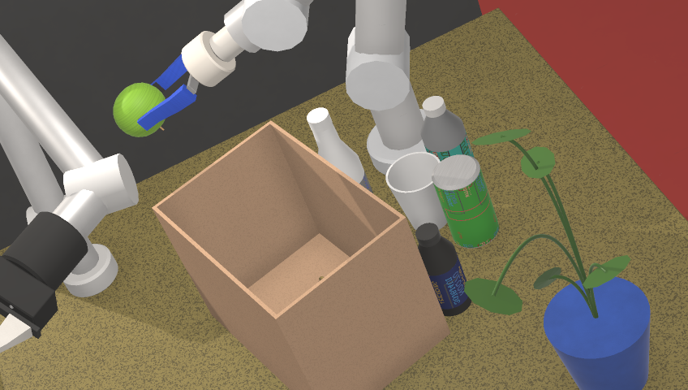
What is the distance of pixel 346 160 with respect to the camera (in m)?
1.868

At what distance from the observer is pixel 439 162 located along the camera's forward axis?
1.906 meters

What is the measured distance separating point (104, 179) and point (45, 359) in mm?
498

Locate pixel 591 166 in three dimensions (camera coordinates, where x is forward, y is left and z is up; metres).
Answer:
(1.945, -0.345, 0.039)

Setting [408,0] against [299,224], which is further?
[408,0]

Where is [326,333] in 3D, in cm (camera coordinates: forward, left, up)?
(167.0, 2.1, -16.6)

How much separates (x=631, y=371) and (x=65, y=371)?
0.814 m

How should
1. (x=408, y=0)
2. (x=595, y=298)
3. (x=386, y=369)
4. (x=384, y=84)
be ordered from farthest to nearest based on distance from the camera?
(x=408, y=0), (x=384, y=84), (x=386, y=369), (x=595, y=298)

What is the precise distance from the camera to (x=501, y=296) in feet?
4.339

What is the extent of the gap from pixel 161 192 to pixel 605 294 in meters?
0.825

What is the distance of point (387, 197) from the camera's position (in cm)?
202.6

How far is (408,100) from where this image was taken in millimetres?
1990

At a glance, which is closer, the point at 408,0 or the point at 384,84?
the point at 384,84

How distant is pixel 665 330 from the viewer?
5.603 feet

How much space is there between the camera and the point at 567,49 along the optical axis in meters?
3.253

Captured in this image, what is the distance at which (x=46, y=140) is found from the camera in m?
1.670

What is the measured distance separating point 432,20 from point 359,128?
36.3 centimetres
